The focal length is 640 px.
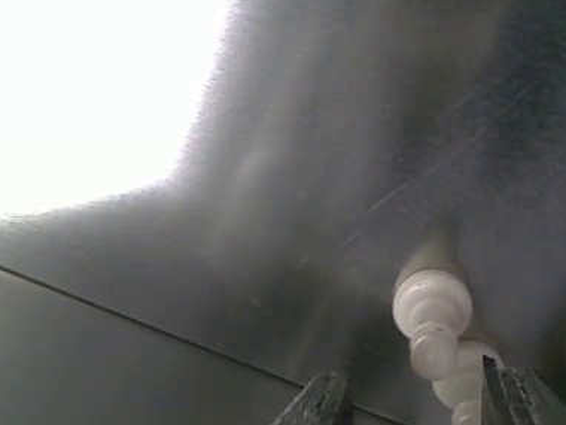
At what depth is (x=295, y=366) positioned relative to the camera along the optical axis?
0.479 ft

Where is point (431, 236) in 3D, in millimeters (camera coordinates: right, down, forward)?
(30, 5, 128)

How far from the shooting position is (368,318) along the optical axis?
0.14 metres

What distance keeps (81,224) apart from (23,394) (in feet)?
0.12

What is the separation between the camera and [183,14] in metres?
0.12

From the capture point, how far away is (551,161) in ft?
0.38

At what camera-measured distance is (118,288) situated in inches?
5.78

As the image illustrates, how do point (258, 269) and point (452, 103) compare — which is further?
point (258, 269)

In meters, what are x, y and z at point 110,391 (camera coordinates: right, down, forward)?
(-0.031, 0.033, 0.130)

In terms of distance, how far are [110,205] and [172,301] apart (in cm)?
2.4

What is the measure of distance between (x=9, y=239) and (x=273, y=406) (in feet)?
0.21

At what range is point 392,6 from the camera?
0.369 feet

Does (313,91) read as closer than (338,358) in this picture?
Yes

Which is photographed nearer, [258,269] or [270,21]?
[270,21]

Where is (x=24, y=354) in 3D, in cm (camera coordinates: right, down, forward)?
(-4.6, 2.6, 13.1)

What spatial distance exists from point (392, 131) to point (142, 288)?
6.4 centimetres

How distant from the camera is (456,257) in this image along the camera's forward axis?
0.421 ft

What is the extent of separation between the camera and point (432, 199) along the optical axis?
12.5cm

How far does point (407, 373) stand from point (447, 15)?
3.05 inches

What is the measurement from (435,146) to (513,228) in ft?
0.08

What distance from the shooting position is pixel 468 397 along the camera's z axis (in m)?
0.13
